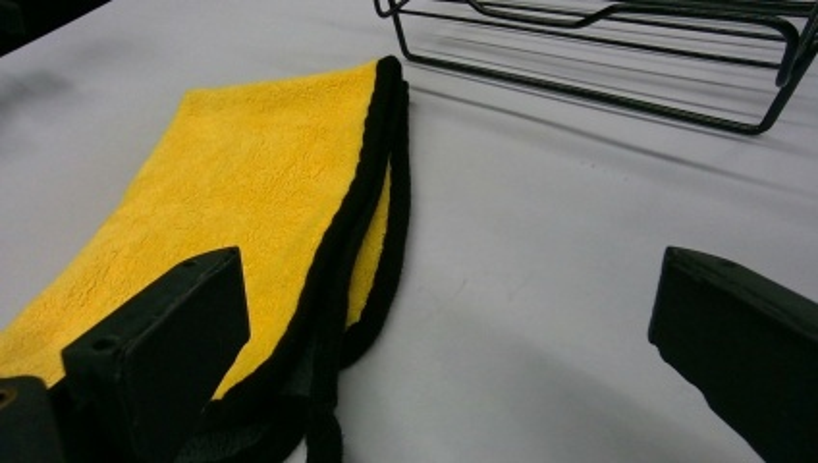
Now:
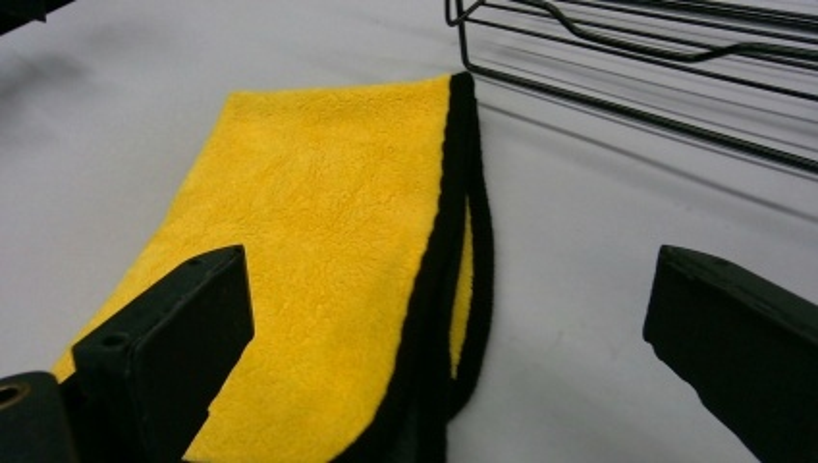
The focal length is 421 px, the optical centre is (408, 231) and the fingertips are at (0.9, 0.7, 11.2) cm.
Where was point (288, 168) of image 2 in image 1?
[231, 153]
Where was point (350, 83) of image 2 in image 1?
[292, 75]
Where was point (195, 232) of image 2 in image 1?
[144, 212]
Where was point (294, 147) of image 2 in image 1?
[239, 134]
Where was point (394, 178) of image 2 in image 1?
[324, 154]
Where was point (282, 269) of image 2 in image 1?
[216, 237]
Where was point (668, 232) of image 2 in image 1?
[574, 188]
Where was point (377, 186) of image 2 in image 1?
[308, 162]
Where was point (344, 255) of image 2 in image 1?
[271, 222]
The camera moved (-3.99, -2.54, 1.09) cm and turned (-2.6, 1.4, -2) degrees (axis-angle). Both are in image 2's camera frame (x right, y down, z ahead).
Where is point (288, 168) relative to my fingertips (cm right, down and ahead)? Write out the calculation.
Match in image 1: (231, 153)
Lens distortion: small
With the camera's turn undone = (231, 153) rotated by (2.6, -1.4, 2) degrees = (220, 126)
Shift in x = 220 - 288 = -68 px
Pixels from centre = 220 - 408 = -188 px
Depth = (focal length · move right - pixels from centre · move ahead) / shift = (421 · (-3.99) - (-188) · 1.09) / (-68) = (-1679.79 - (-204.92)) / (-68) = -1474.87 / (-68) = 21.7 cm
Right of the camera = (x - centre x) · depth / focal length = (288 - 408) · 21.7 / 421 = -6.2 cm
Down from the camera = (y - centre y) · depth / focal length = (168 - 231) · 21.7 / 421 = -3.2 cm
Offset = (right, down, depth) - fingertips = (-6.2, -3.2, 21.7) - (0.9, 0.7, 11.2) = (-7.1, -3.9, 10.5) cm
Between the fingers? no
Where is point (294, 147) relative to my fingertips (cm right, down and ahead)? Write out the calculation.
Match in image 1: (239, 134)
Lens distortion: small
With the camera's turn undone = (239, 134) rotated by (2.6, -1.4, 2) degrees = (229, 106)
Shift in x = 229 - 294 = -65 px
Pixels from centre = 229 - 408 = -179 px
Depth = (focal length · move right - pixels from centre · move ahead) / shift = (421 · (-3.99) - (-179) · 1.09) / (-65) = (-1679.79 - (-195.11)) / (-65) = -1484.68 / (-65) = 22.8 cm
Right of the camera = (x - centre x) · depth / focal length = (294 - 408) · 22.8 / 421 = -6.2 cm
Down from the camera = (y - centre y) · depth / focal length = (147 - 231) · 22.8 / 421 = -4.5 cm
Offset = (right, down, depth) - fingertips = (-6.2, -4.5, 22.8) - (0.9, 0.7, 11.2) = (-7.1, -5.2, 11.6) cm
Between the fingers? no
